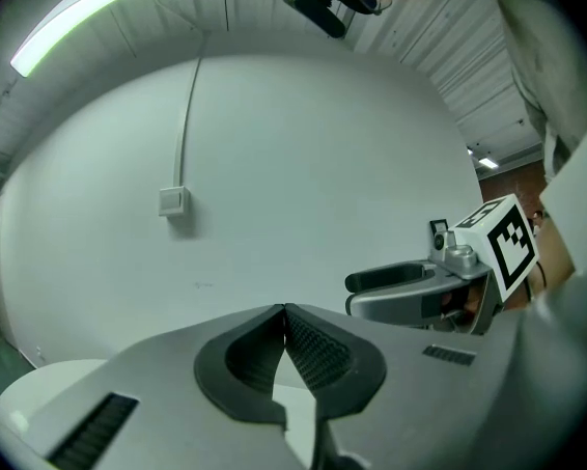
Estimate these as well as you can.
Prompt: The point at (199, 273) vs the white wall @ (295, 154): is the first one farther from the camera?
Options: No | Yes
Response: No

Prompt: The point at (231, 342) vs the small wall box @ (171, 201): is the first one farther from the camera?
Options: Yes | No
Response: No

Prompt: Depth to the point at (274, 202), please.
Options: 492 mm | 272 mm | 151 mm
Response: 492 mm

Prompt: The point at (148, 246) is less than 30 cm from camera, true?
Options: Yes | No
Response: No

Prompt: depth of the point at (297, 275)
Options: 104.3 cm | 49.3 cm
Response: 49.3 cm

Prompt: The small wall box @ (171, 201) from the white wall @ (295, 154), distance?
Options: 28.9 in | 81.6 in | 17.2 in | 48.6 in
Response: 17.2 in

